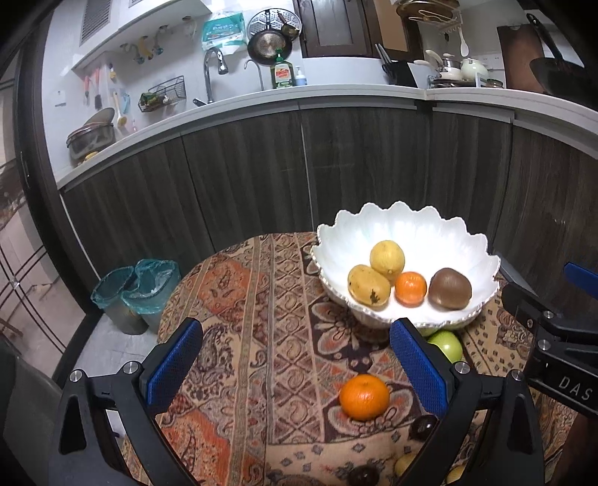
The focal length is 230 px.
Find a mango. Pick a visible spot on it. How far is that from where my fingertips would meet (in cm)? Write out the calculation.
Where the fingertips would meet: pixel (296, 313), depth ≈ 13.1 cm
Mango: pixel (368, 286), depth ≈ 27.8 cm
Forward = object depth − fingertip depth = 27.8 − 13.1 = 14.7 cm
Right of the fingertips ≈ 9.1 cm
Down from the fingertips ≈ 0.6 cm
Distance = √(forward² + right² + down²) = √(14.7² + 9.1² + 0.6²) = 17.3 cm
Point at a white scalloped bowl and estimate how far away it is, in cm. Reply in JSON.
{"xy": [475, 254], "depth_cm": 28.3}
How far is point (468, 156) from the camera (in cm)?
45.2
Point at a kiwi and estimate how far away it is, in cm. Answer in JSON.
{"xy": [449, 288], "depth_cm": 24.1}
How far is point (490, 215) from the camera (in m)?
0.414
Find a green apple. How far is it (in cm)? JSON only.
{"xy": [446, 345], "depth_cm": 18.5}
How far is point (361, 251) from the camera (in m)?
0.388
